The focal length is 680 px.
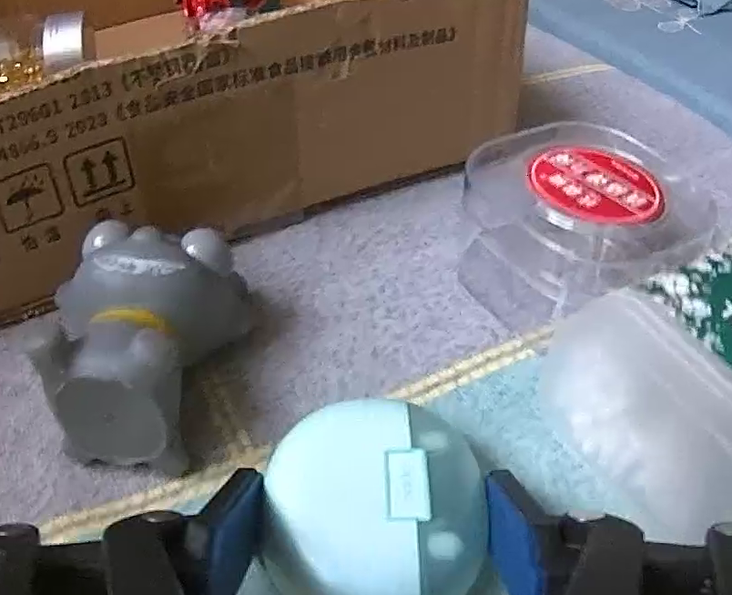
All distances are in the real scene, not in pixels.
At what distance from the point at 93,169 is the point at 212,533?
130 mm

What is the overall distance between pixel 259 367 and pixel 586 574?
133mm

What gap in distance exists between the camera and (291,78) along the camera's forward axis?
20.9 centimetres

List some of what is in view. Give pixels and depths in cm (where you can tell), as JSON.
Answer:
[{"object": "grey figurine", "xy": [138, 351], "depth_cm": 14.8}, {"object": "pale blue round case", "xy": [375, 515], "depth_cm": 12.9}, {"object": "silver cap", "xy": [64, 42], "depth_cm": 27.6}, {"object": "cotton swab tub", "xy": [703, 387], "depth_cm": 13.9}, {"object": "cardboard box", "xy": [202, 132], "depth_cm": 20.5}, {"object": "clear lidded container", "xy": [594, 223]}]

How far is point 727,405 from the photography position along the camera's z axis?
133 millimetres

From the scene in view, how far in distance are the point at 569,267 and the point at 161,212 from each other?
0.425 feet

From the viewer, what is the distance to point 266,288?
0.223 metres

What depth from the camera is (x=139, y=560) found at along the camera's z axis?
0.086 meters

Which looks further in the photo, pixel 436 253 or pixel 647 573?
pixel 436 253

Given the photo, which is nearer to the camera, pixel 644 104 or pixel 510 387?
pixel 510 387

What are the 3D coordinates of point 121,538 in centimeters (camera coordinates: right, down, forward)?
(-3.6, 3.5, 9.2)

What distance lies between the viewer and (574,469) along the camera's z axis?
17.1 cm

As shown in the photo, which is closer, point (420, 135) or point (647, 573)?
point (647, 573)

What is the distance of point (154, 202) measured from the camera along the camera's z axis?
8.36 inches

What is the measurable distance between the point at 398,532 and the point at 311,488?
20 millimetres

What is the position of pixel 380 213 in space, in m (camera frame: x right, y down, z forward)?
(0.005, -0.031, 0.253)

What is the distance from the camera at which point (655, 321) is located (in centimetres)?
15.1

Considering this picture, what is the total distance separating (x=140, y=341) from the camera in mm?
149
